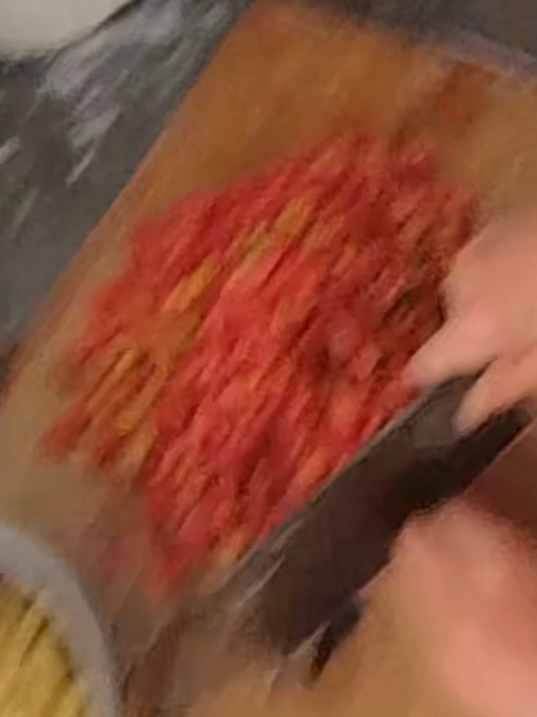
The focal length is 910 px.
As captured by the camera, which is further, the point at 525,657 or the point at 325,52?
the point at 325,52

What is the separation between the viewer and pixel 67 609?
19.25 inches

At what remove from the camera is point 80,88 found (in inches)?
26.71

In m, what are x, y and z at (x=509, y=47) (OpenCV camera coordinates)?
(0.178, -0.229, 0.645)

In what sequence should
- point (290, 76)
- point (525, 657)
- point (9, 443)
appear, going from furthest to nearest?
point (290, 76) > point (9, 443) > point (525, 657)

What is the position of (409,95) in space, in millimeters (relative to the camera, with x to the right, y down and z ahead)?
(103, -193, 649)

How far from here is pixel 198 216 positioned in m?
0.59

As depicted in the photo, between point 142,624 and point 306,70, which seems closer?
point 142,624

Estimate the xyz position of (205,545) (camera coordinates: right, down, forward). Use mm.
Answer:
(-34, 102, 530)

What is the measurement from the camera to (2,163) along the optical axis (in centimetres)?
65.3

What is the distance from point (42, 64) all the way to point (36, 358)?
0.24 m

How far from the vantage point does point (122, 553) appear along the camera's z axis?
1.763 feet

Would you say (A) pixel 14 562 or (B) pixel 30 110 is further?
(B) pixel 30 110

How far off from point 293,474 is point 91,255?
0.648 feet

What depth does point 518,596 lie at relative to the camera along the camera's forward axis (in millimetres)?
418

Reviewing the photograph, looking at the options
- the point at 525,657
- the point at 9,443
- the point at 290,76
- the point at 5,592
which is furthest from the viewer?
the point at 290,76

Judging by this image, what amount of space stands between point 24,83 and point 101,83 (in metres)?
0.06

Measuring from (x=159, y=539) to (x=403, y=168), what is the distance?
0.899ft

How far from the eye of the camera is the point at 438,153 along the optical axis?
0.59m

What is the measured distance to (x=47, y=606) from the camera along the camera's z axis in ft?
1.60

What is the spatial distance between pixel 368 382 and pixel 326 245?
8.5cm

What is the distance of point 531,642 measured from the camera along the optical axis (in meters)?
0.42

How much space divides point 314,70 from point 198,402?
271mm
